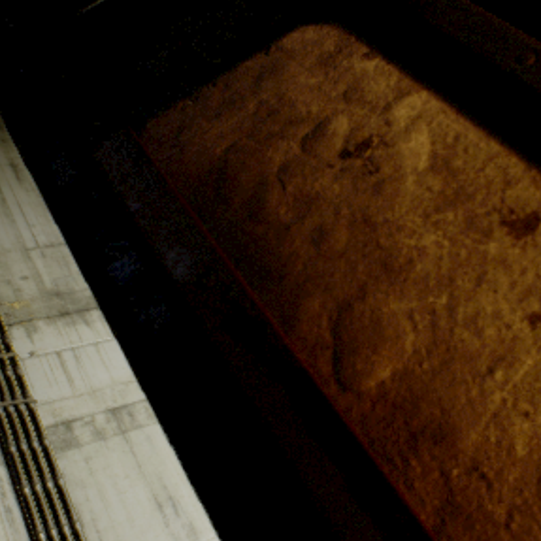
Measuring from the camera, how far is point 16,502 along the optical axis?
4.66 m

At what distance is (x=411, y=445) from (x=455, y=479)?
0.05 meters

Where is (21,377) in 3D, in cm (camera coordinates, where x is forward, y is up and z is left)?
(555, -95, 211)

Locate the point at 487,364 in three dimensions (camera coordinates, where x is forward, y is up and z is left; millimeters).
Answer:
(606, -100, -231)

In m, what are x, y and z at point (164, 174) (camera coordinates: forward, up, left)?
(0.84, 0.13, 0.13)

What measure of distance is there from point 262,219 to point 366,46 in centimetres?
36

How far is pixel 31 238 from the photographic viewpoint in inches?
282

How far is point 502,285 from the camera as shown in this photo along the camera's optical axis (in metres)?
0.65

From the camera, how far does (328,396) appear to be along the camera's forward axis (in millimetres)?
583

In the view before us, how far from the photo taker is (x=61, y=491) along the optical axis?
479cm

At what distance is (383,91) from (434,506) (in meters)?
0.59

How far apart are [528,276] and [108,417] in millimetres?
5258

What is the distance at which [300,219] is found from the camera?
2.62ft

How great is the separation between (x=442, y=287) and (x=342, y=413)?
20 centimetres

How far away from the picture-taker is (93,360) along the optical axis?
5936 millimetres

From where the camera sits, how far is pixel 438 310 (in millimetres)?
660

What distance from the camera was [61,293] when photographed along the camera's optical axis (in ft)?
21.6

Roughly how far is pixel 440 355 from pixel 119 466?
493 cm
